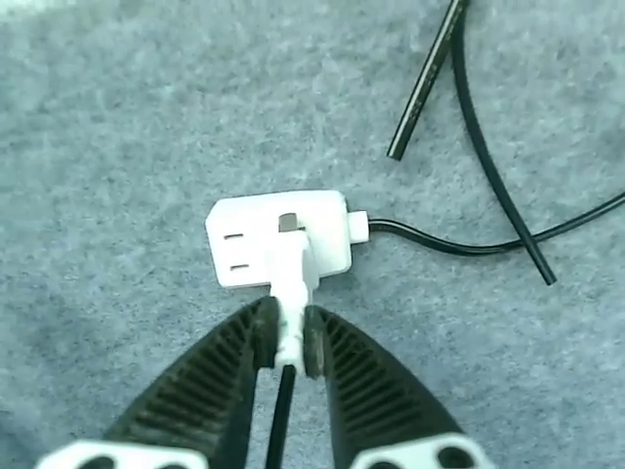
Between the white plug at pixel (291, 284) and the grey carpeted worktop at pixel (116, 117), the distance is 86 mm.
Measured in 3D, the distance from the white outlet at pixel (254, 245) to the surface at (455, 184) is 76 mm.
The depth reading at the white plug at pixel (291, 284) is 136 mm.
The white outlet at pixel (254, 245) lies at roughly 154 mm from the camera.
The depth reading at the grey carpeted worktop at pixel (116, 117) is 154 mm.
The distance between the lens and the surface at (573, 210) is 164 mm.
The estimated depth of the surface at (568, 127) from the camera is 152 mm.
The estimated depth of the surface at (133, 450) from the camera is 73 mm.
